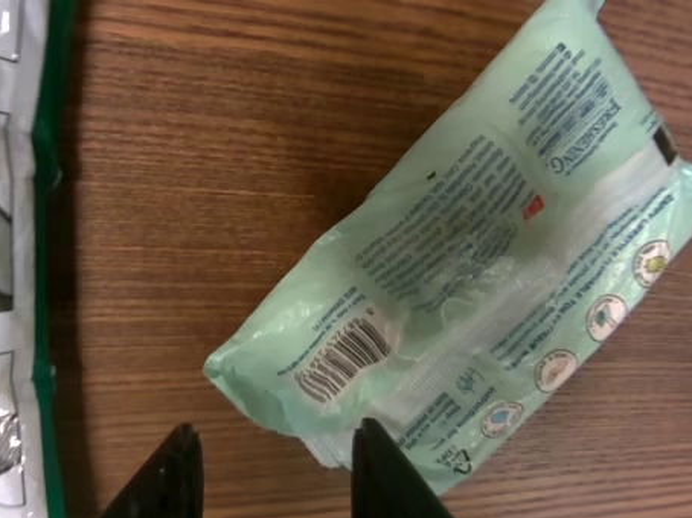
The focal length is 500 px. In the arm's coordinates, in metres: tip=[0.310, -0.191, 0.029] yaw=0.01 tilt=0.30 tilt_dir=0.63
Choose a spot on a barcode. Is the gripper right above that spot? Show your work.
Barcode: at (357, 349)
Spot straight below the gripper: (249, 389)
Error right in the picture: about 0.025 m
Error up in the picture: about 0.009 m
Picture right, in the arm's axes = (cos(yaw), sin(yaw)) = (cos(0.01), sin(0.01)) = (1.000, 0.010)
Picture up, in the arm's axes = (-sin(yaw), cos(yaw)) = (-0.010, 1.000)
Move = error right * picture right + error up * picture up = 0.025 * (1.000, 0.010) + 0.009 * (-0.010, 1.000) = (0.025, 0.009) m
Goal = tip + move = (0.310, -0.191) + (0.025, 0.009) = (0.335, -0.182) m
Distance to move = sqrt(0.025^2 + 0.009^2) = 0.027 m
Lined up (within 0.02 m)? 0.027 >= 0.02, so no
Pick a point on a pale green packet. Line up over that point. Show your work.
Pale green packet: at (454, 297)
Spot straight below the gripper: (249, 389)
Error right in the picture: about 0.049 m
Error up in the picture: about 0.022 m
Picture right, in the arm's axes = (cos(yaw), sin(yaw)) = (cos(0.01), sin(0.01)) = (1.000, 0.010)
Picture up, in the arm's axes = (-sin(yaw), cos(yaw)) = (-0.010, 1.000)
Move = error right * picture right + error up * picture up = 0.049 * (1.000, 0.010) + 0.022 * (-0.010, 1.000) = (0.049, 0.022) m
Goal = tip + move = (0.310, -0.191) + (0.049, 0.022) = (0.359, -0.169) m
Distance to move = sqrt(0.049^2 + 0.022^2) = 0.054 m
Lined up before moving (within 0.02 m)? 0.054 >= 0.02, so no
